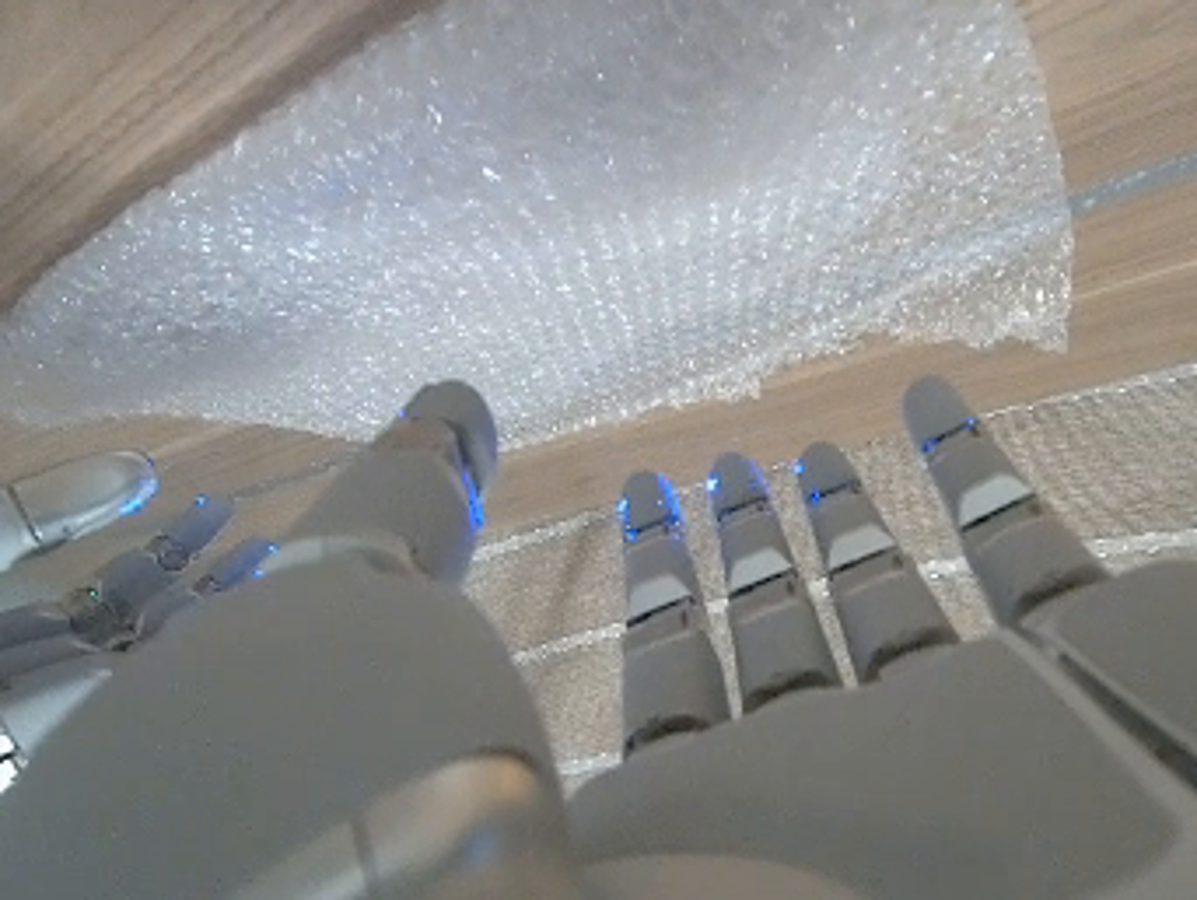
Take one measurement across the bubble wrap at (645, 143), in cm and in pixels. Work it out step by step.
True size: about 32.8 cm
Endpoints: (88, 243), (1036, 73)
Apparent size = sqrt((1036 - 88)^2 + (243 - 73)^2) = 963 px
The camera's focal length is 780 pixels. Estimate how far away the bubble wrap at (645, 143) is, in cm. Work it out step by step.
Depth = focal length * true size / apparent size = 780 * 32.8 / 963 = 26.6 cm
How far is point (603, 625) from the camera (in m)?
0.750
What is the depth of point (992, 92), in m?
0.253
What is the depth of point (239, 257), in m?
0.292
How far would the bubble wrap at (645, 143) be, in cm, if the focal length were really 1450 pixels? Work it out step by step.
Depth = focal length * true size / apparent size = 1450 * 32.8 / 963 = 49.4 cm
